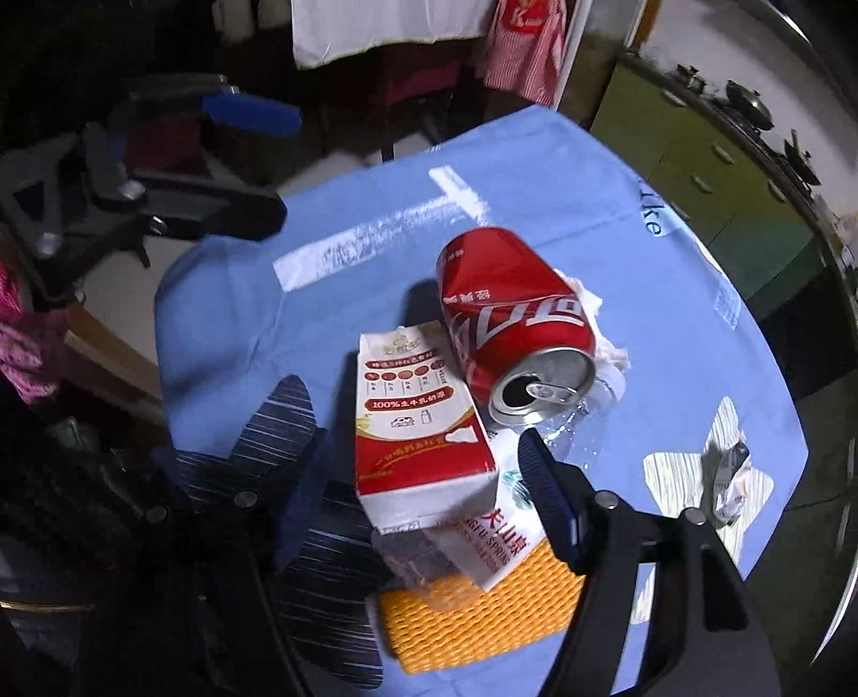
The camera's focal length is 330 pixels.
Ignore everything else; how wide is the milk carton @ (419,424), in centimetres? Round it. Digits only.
5
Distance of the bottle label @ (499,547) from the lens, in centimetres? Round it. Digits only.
13
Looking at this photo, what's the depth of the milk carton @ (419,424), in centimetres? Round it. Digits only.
14
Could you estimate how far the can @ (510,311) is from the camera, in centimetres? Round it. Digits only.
14
